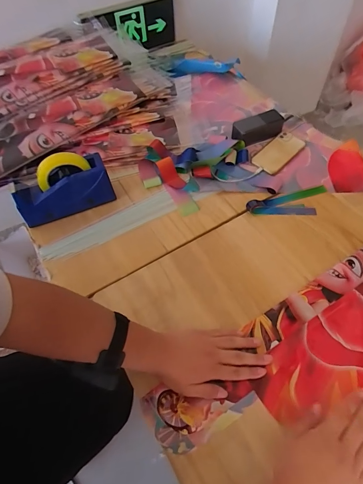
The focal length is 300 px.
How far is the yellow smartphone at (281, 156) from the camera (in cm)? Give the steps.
Opposite edges: (261, 168), (296, 137)
Actual size parallel to the image plane ≈ 12.3 cm
Size in the image = sqrt((296 - 261)^2 + (168 - 137)^2) = 47 px
Depth = focal length * actual size / size in the image = 300 * 12.3 / 47 = 78.5 cm
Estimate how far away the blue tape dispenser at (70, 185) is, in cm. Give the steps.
Opposite edges: (17, 208), (108, 174)
Actual size parallel to the image plane ≈ 20.7 cm
Size in the image = sqrt((108 - 17)^2 + (208 - 174)^2) = 97 px
Depth = focal length * actual size / size in the image = 300 * 20.7 / 97 = 64.0 cm
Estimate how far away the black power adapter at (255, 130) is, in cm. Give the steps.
Opposite edges: (231, 137), (285, 119)
Actual size parallel to the image plane ≈ 15.2 cm
Size in the image = sqrt((285 - 231)^2 + (137 - 119)^2) = 57 px
Depth = focal length * actual size / size in the image = 300 * 15.2 / 57 = 80.0 cm
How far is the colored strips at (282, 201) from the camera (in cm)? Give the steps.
Opposite edges: (246, 208), (327, 191)
Actual size parallel to the image plane ≈ 18.9 cm
Size in the image = sqrt((327 - 246)^2 + (208 - 191)^2) = 83 px
Depth = focal length * actual size / size in the image = 300 * 18.9 / 83 = 68.3 cm
